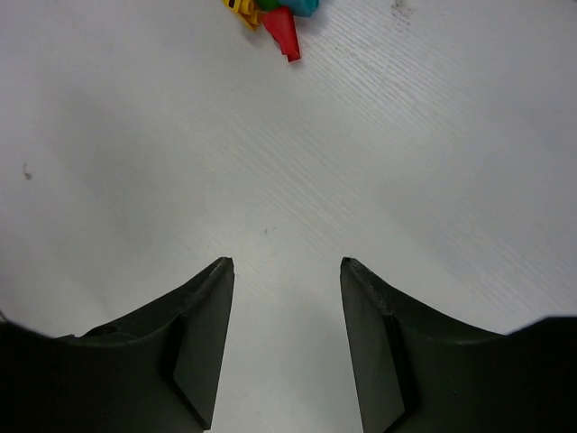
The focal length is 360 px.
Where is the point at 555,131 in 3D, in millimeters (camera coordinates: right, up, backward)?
(161, 50, -209)

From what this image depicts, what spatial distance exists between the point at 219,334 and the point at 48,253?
297 mm

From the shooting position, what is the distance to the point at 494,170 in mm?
220

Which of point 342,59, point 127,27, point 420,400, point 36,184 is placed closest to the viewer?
point 420,400

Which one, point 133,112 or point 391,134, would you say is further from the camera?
point 133,112

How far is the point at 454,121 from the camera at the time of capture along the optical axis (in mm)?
225

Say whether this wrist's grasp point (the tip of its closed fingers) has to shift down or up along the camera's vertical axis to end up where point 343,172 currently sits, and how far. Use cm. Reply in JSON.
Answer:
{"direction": "up", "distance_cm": 5.0}

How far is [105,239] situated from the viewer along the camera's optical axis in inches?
12.45

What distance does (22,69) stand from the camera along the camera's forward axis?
1.096 ft

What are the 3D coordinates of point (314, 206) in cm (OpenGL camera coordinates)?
(2.1, 0.6, -25.7)

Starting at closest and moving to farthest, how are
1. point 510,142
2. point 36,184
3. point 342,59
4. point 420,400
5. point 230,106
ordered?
point 420,400
point 510,142
point 342,59
point 230,106
point 36,184

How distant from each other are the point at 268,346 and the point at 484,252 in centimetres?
16.8

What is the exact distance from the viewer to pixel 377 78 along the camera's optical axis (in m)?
0.24

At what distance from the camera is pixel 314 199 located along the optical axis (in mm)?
256

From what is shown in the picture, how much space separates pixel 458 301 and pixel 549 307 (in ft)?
0.17

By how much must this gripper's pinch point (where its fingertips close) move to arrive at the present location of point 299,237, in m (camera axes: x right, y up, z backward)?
(0.010, 0.004, -0.112)

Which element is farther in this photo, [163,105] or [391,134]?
[163,105]

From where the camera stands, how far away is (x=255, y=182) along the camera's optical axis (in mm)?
269

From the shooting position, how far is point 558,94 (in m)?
0.21

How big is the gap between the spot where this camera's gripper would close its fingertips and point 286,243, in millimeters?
116

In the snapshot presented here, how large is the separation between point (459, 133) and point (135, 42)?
263 millimetres

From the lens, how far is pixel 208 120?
0.912ft

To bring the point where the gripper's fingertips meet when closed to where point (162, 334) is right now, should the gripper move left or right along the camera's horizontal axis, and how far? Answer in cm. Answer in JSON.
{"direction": "left", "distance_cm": 2.5}

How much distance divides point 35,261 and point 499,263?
39.9 centimetres

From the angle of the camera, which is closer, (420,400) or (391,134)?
(420,400)

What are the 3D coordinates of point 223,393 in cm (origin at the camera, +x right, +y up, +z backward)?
(-5.1, -14.6, -28.9)
